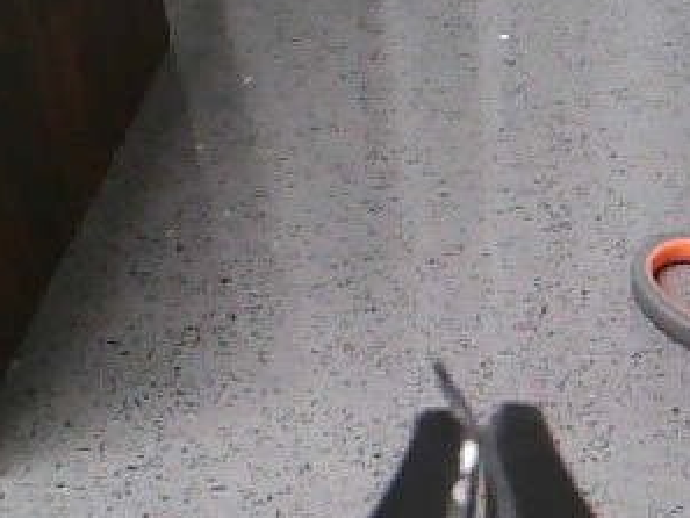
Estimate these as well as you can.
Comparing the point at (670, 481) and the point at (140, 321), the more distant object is the point at (140, 321).
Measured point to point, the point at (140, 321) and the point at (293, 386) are 63 millimetres apart.
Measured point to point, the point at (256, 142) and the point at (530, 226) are 123 millimetres apart.
